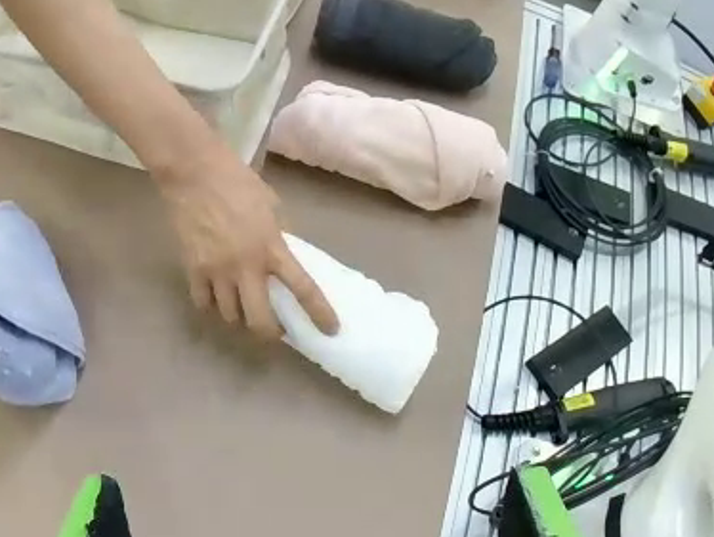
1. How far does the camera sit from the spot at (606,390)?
around 31.2 inches
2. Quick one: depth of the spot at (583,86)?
around 42.2 inches
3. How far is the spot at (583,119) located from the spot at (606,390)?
around 18.0 inches
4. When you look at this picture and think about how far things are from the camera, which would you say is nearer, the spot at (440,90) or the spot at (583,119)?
the spot at (440,90)
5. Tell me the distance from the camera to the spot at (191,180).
around 20.1 inches
